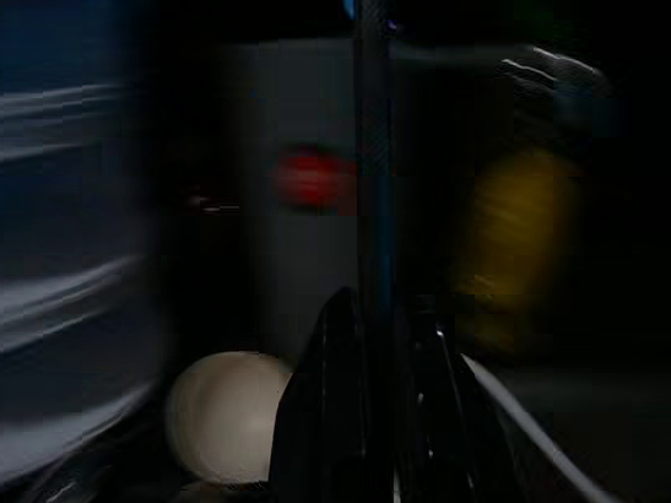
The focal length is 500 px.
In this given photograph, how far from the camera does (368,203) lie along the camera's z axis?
0.316ft

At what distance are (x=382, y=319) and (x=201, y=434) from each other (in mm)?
235

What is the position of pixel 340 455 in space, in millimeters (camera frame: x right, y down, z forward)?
(1, 27, 66)

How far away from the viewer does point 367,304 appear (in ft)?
0.304

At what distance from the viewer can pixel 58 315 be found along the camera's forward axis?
11.31 inches

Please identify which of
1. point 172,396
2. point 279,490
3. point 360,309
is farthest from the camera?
point 172,396

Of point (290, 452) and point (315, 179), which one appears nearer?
point (290, 452)

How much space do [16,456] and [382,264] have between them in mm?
314

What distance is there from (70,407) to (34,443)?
2.7 centimetres

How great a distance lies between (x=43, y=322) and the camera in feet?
0.925

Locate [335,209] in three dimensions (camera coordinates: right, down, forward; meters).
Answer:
(0.000, -0.027, 0.320)

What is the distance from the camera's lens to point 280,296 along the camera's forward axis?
36.7 centimetres

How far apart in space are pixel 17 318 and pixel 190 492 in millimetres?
140

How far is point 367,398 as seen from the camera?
7.3 cm

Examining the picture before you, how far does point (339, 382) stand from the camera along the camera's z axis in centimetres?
7.5

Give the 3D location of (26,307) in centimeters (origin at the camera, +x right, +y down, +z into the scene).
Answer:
(-17.3, 3.1, 27.4)

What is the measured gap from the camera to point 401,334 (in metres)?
0.085

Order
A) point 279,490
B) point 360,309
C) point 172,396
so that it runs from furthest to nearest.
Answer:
point 172,396 → point 360,309 → point 279,490

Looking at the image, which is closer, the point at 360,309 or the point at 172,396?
the point at 360,309

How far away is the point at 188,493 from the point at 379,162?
0.888ft

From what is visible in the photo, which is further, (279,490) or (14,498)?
(14,498)

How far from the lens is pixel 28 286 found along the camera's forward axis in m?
0.277
